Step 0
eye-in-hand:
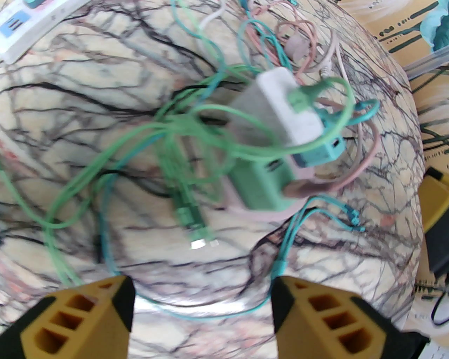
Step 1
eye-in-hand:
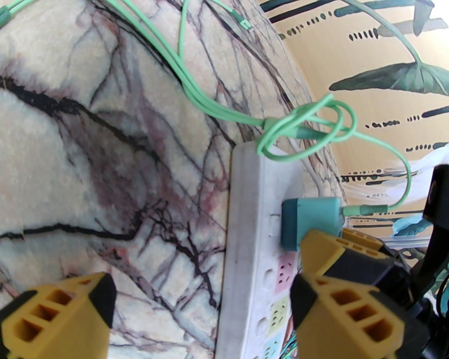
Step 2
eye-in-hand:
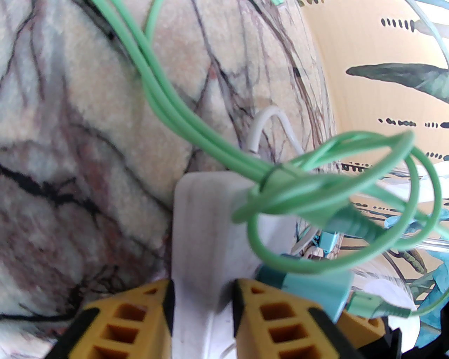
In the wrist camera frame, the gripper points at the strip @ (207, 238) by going up.
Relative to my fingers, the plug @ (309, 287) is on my right.
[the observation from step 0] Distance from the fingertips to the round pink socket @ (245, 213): 9.8 centimetres.
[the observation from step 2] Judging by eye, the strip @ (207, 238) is 8.5 centimetres from the camera.
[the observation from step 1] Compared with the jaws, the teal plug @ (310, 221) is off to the right.
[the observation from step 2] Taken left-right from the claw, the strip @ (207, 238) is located 0.6 centimetres to the right.
